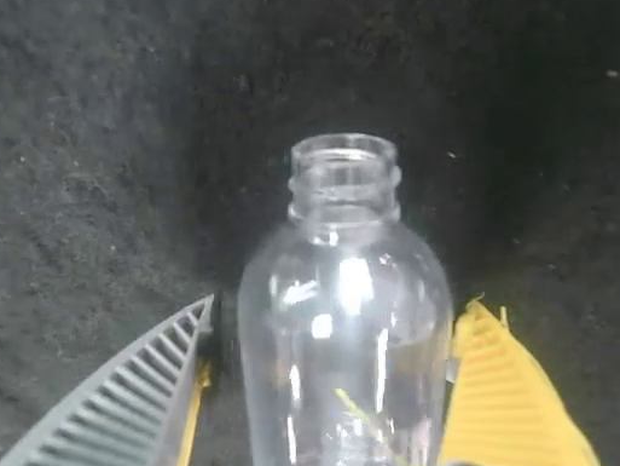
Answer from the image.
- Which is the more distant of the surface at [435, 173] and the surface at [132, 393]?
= surface at [435, 173]
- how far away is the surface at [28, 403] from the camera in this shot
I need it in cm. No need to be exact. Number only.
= 14
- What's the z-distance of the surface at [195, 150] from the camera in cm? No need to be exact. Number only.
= 12
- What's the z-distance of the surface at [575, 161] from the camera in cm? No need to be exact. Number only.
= 12
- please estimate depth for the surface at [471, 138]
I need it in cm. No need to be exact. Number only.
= 12
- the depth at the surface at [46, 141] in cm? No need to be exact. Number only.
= 11
